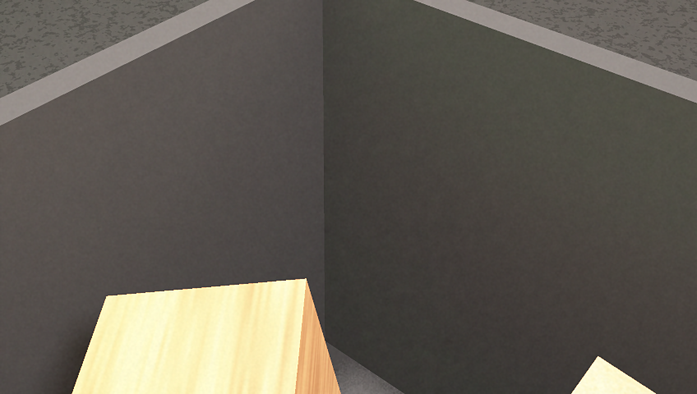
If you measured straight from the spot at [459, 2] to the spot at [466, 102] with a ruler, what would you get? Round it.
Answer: That's roughly 1 inch.
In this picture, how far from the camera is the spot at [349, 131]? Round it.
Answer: Approximately 10 inches.
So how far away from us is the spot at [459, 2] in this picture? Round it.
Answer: The depth is 8 inches.
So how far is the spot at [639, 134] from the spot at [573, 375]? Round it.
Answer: That's roughly 4 inches.
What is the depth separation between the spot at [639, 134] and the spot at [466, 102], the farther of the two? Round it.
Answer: Just about 1 inch.
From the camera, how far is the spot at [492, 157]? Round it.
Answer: Its depth is about 8 inches.
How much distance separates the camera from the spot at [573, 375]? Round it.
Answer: 9 inches.
